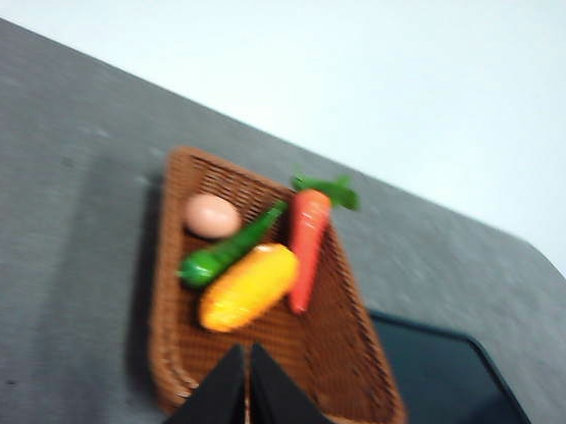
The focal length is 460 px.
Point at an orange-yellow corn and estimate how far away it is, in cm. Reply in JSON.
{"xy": [248, 286], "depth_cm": 37.6}
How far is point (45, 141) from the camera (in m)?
0.479
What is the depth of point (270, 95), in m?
0.768
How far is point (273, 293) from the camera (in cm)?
39.9
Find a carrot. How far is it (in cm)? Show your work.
Location: (305, 246)
Edges: (305, 311), (312, 190)
Apparent size = √((312 − 305)² + (311 − 190)²) = 121 px
Real size ≈ 12.8 cm
Depth = focal length × real size / apparent size = 460 × 12.8 / 121 = 48.7 cm
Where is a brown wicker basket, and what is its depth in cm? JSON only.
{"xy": [333, 352], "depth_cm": 40.7}
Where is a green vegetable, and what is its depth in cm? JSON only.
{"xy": [227, 250], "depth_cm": 42.1}
